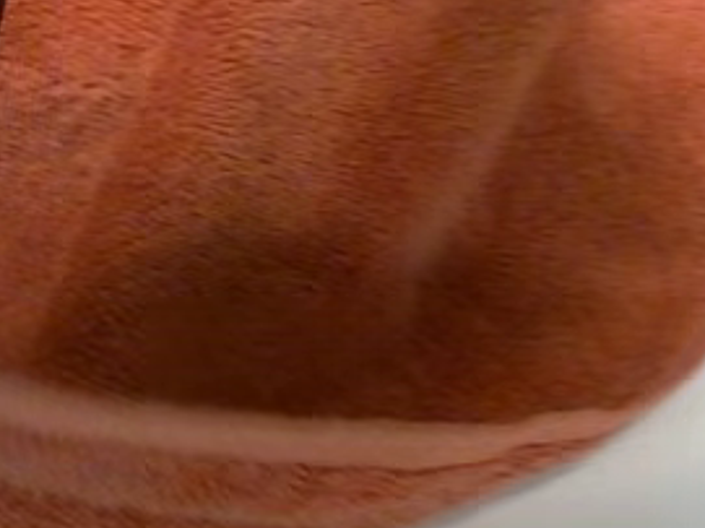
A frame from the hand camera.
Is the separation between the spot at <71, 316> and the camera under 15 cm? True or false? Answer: False.
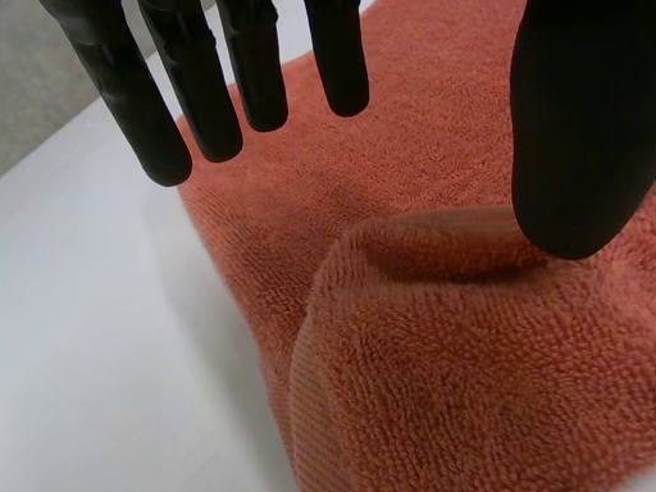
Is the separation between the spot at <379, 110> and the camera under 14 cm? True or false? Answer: False.
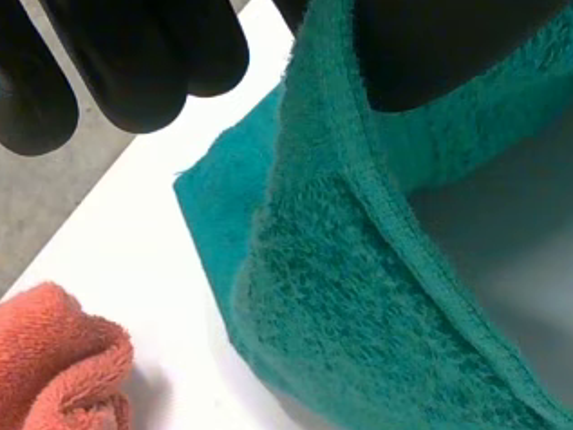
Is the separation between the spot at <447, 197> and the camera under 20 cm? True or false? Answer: False.
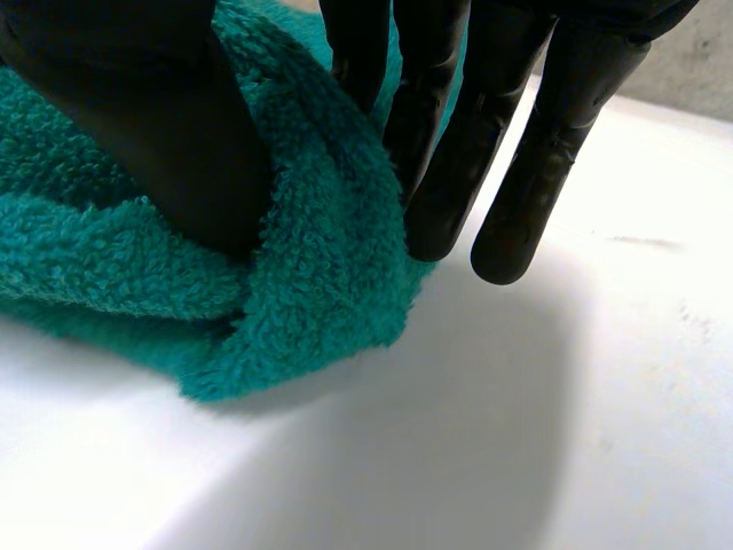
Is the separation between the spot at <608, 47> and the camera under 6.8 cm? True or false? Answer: False.
